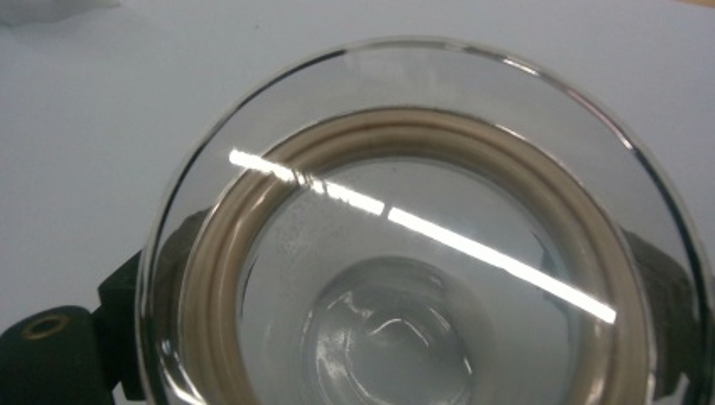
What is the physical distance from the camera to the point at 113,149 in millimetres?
208

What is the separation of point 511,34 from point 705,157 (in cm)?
12.3

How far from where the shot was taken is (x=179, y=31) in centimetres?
25.9

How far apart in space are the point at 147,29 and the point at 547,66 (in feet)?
0.888

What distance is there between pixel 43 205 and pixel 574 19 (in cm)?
33.1

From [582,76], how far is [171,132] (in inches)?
9.40

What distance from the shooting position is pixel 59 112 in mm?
226

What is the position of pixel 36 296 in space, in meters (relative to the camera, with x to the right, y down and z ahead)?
(-0.147, 0.043, 0.167)

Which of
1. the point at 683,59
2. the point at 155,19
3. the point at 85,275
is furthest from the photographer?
the point at 155,19

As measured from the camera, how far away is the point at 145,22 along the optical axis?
0.872 ft

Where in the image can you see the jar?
(413, 245)

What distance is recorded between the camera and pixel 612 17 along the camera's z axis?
0.761 feet

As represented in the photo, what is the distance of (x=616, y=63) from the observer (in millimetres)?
212

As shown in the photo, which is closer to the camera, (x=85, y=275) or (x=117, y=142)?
(x=85, y=275)

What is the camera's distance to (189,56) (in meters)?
0.244

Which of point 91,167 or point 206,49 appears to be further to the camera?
point 206,49

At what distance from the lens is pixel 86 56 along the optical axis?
251 mm

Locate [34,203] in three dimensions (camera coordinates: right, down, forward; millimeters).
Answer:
(-171, 1, 193)
